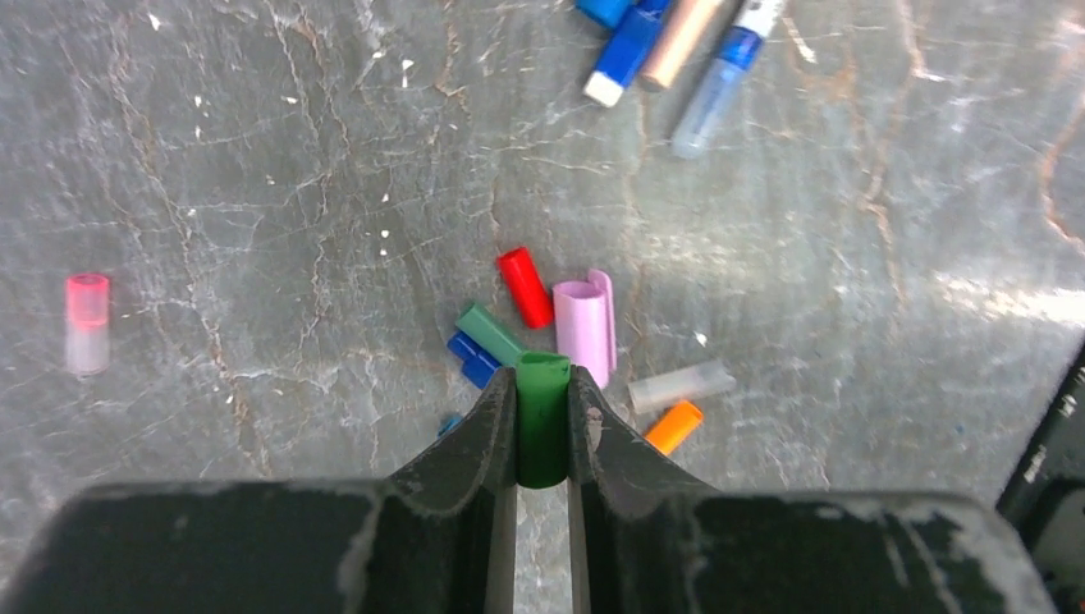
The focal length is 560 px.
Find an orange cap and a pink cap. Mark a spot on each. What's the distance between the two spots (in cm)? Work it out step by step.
Orange cap: pixel (680, 421), depth: about 23.3 cm
Pink cap: pixel (581, 297), depth: about 20.9 cm
Difference across the image: about 6.7 cm
Depth difference = 23.3 - 20.9 = 2.4 cm
Straight-line distance = sqrt(difference across the image^2 + depth difference^2) = sqrt(6.7^2 + 2.4^2) = 7.1 cm
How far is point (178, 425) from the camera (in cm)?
23.7
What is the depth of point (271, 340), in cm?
22.4
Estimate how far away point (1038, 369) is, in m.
0.234
